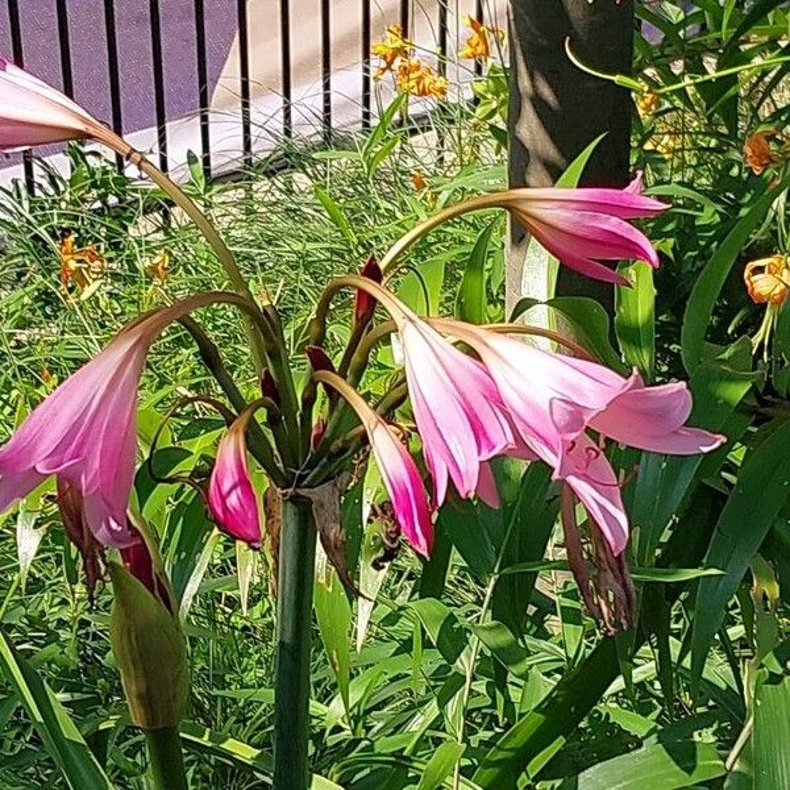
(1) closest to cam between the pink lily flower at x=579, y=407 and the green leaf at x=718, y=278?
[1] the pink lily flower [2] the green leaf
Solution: 1
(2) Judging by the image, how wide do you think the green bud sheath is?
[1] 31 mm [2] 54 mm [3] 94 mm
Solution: 1
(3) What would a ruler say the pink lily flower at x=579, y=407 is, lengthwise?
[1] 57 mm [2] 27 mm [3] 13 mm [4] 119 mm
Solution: 4
